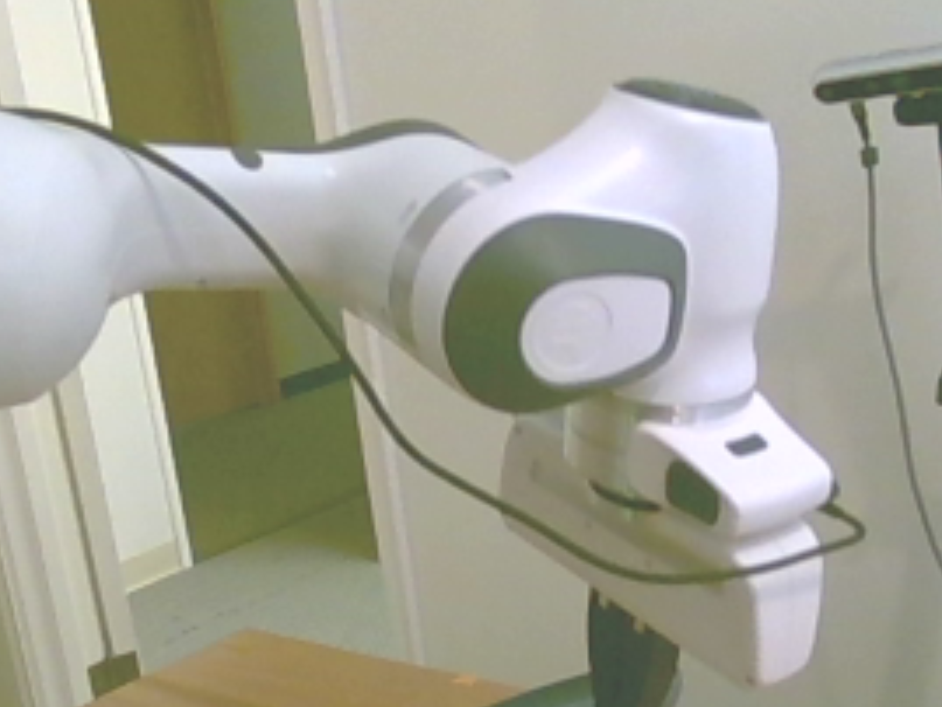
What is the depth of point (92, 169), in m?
0.469
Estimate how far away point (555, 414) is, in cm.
69.6
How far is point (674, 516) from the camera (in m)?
0.616
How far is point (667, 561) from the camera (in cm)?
64.4
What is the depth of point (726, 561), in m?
0.614
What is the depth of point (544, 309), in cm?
52.6
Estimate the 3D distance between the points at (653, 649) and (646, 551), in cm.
5.7
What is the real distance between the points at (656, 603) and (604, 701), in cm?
9.1
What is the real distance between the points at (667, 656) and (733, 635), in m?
0.080
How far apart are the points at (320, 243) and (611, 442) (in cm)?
15.7
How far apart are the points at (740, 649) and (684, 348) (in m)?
0.139
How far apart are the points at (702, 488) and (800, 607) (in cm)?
7.1
